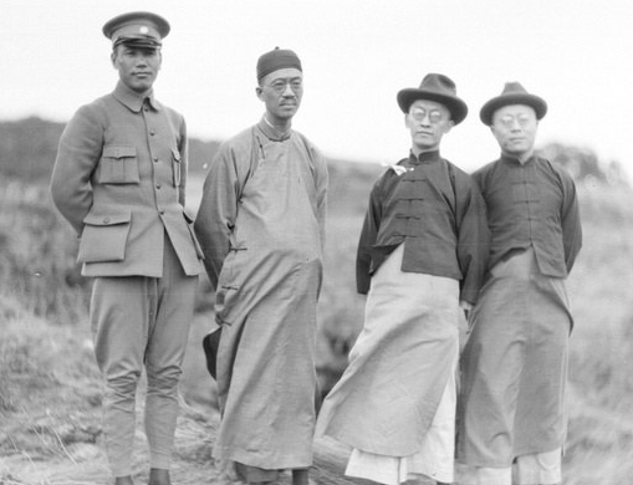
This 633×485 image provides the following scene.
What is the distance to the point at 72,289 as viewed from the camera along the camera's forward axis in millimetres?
5547

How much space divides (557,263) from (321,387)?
2170 millimetres

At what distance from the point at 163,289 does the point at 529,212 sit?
1876 mm

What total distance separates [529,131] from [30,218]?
3.57 metres

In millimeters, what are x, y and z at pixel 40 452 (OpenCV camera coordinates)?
(-1427, 1083, 4078)

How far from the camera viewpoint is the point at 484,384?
3995 mm

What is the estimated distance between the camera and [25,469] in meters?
3.88

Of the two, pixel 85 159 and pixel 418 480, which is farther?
pixel 418 480

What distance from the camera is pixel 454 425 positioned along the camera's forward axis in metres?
3.94

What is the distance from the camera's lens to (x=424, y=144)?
13.3 ft

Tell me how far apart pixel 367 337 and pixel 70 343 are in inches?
82.8

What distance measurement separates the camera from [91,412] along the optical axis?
4460 millimetres

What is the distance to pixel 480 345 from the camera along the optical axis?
407 cm

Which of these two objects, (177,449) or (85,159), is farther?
(177,449)

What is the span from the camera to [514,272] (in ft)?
13.2

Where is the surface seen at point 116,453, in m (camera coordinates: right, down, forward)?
(-0.88, 0.93, 3.49)

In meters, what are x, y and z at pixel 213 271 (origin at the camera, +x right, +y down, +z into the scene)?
(-0.54, 0.15, 4.11)

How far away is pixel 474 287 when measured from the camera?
398 centimetres

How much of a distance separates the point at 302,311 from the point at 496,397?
1065 mm

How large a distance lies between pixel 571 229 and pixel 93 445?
2.78 m
